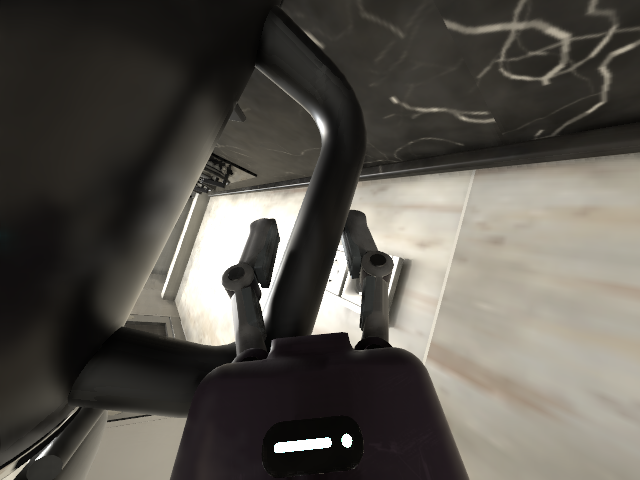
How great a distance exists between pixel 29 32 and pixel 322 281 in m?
0.093

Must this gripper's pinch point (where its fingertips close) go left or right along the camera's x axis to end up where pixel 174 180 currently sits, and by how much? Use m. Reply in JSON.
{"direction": "left", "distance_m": 0.040}

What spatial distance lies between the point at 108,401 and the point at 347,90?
0.470 ft

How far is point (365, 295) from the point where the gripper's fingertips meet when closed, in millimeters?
48

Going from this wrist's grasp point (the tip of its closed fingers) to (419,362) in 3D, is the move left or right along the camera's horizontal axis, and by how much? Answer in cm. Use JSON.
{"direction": "right", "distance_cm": 3.0}

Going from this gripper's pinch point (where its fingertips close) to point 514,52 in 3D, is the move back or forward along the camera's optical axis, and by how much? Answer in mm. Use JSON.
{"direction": "forward", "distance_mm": 30}

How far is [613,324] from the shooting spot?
162mm

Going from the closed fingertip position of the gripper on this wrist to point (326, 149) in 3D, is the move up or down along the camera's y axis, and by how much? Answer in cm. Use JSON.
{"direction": "up", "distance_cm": 4.1}

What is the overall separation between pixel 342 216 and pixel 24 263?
0.090 m

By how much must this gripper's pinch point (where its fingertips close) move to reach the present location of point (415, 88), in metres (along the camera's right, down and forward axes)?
(0.088, -0.128, 0.080)

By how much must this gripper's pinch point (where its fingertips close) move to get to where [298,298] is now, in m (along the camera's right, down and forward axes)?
(-0.002, 0.025, -0.026)

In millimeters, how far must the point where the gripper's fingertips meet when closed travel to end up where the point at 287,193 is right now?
496

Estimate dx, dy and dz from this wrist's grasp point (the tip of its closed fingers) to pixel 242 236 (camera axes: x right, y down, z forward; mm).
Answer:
(-244, -10, 636)

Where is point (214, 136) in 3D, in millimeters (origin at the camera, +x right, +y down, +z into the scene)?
(-41, -40, 92)

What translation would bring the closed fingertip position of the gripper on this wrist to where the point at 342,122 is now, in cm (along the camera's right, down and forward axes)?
(1.6, -5.2, -1.5)

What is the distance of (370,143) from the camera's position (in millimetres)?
306

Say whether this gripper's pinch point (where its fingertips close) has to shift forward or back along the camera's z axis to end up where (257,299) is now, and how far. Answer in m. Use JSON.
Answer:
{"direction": "back", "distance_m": 0.027}

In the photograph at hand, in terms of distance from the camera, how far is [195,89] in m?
0.068

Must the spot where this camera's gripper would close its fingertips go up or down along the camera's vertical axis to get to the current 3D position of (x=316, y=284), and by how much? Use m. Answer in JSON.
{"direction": "down", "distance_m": 0.020}

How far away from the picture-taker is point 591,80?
0.152m
